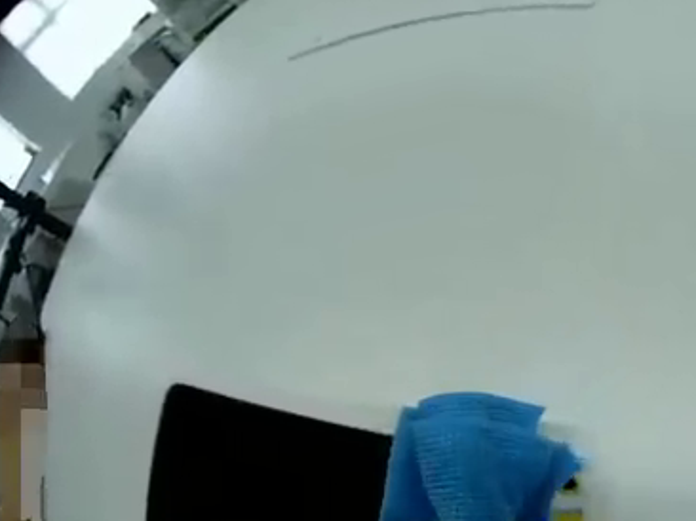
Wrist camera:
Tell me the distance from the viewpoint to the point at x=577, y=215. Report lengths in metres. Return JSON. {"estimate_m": 0.148}
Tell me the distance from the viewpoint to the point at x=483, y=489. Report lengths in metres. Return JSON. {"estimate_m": 0.085}
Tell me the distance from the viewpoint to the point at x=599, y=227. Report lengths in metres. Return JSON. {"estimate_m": 0.141}
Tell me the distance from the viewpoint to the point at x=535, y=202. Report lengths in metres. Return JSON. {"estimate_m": 0.161}
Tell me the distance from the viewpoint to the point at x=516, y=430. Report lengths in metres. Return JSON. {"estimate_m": 0.095}
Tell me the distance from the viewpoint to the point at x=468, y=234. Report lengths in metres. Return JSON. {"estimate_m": 0.169}
